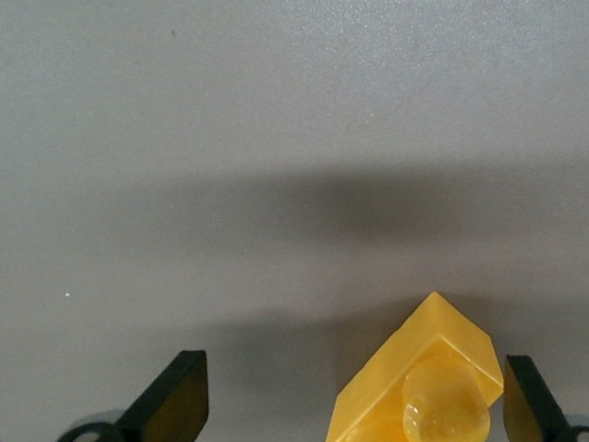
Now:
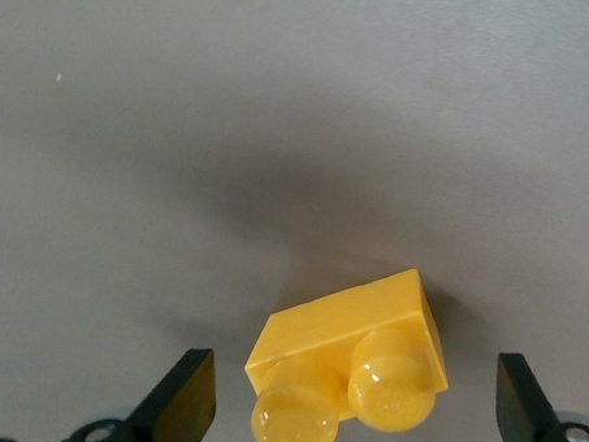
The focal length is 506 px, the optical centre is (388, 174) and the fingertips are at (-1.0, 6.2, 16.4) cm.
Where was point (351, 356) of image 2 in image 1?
[402, 403]
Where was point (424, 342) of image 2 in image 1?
[458, 358]
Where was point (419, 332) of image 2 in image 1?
[447, 351]
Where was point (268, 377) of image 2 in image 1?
out of view
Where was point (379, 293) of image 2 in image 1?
[408, 331]
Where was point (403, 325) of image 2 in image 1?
[431, 353]
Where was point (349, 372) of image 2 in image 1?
[406, 419]
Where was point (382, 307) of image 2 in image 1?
[412, 344]
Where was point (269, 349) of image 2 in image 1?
[337, 431]
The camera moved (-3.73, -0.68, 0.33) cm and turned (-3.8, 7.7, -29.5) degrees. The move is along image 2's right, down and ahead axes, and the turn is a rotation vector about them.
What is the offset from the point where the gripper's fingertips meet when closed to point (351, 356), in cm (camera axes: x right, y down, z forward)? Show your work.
Match in image 1: (402, 403)
Lens distortion: small
Corrected for the turn = (402, 403) rotated by (3.8, -7.7, 29.5) degrees = (231, 330)
Disparity in x = 231 - 351 = -120 px
Pixels from centre = 231 - 388 = -157 px
Depth = (focal length × move right - pixels from centre × move ahead) / disparity = (506 × (-3.73) - (-157) × 0.33) / (-120) = (-1887.38 - (-51.81)) / (-120) = -1835.57 / (-120) = 15.3 cm
Right of the camera = (x - centre x) × depth / focal length = (351 - 388) × 15.3 / 506 = -1.1 cm
Down from the camera = (y - centre y) × depth / focal length = (356 - 174) × 15.3 / 506 = 5.5 cm
Offset = (right, down, depth) - fingertips = (-1.1, 5.5, 15.3) - (-1.0, 6.2, 16.4) = (-0.1, -0.7, -1.1) cm
Is that point where the fingertips would close? yes
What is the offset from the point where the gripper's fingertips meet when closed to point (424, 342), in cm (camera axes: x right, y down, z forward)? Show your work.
Match in image 1: (458, 358)
Lens distortion: small
Corrected for the turn = (458, 358) rotated by (3.8, -7.7, 29.5) degrees = (303, 316)
Disparity in x = 303 - 424 = -121 px
Pixels from centre = 303 - 388 = -85 px
Depth = (focal length × move right - pixels from centre × move ahead) / disparity = (506 × (-3.73) - (-85) × 0.33) / (-121) = (-1887.38 - (-28.05)) / (-121) = -1859.33 / (-121) = 15.4 cm
Right of the camera = (x - centre x) × depth / focal length = (424 - 388) × 15.4 / 506 = 1.1 cm
Down from the camera = (y - centre y) × depth / focal length = (342 - 174) × 15.4 / 506 = 5.1 cm
Offset = (right, down, depth) - fingertips = (1.1, 5.1, 15.4) - (-1.0, 6.2, 16.4) = (2.1, -1.1, -1.0) cm
Is that point where the fingertips would close? maybe
